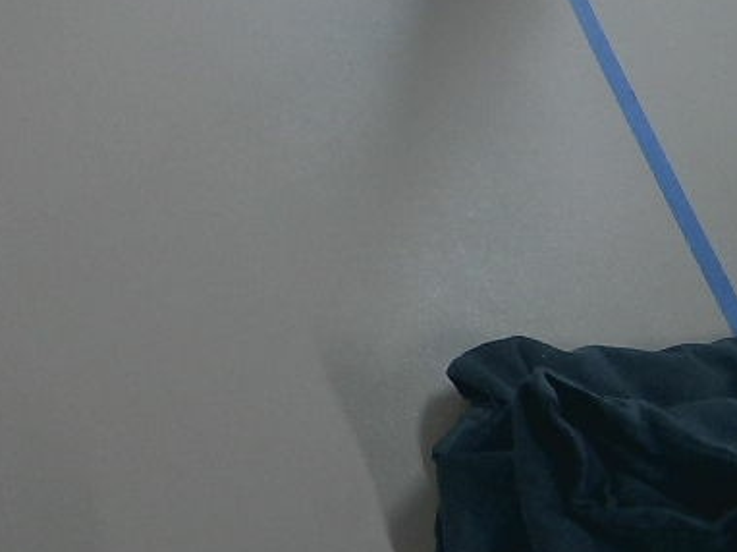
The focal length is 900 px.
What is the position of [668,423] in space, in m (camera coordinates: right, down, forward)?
(0.093, 0.046, 0.288)

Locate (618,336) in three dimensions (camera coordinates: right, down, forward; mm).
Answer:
(100, 25, 369)

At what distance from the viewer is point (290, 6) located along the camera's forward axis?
1.366 ft

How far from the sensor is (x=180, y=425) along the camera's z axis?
12.53 inches

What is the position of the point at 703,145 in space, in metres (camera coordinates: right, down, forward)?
(0.151, -0.059, 0.422)

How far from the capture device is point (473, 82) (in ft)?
1.362

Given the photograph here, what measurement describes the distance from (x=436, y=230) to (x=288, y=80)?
3.75 inches

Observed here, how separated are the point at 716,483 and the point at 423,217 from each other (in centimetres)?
15.4

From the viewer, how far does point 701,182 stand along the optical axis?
0.412 metres

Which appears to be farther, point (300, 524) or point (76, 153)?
point (76, 153)

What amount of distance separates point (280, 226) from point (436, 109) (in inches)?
3.72

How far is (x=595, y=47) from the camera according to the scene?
0.438 metres

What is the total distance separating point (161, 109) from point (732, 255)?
25.2cm

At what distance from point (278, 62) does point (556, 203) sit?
0.136 metres

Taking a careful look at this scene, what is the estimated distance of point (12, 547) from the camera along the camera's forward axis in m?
0.289

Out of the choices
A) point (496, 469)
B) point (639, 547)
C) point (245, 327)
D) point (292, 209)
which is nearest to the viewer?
point (639, 547)

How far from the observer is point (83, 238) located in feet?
1.131

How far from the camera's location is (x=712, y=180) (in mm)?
414

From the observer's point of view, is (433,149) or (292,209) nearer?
(292,209)

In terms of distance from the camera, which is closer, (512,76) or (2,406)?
(2,406)

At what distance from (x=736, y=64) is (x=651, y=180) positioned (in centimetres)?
8.9

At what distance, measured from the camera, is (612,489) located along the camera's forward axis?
0.292m

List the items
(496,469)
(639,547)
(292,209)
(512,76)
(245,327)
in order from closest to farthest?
(639,547)
(496,469)
(245,327)
(292,209)
(512,76)
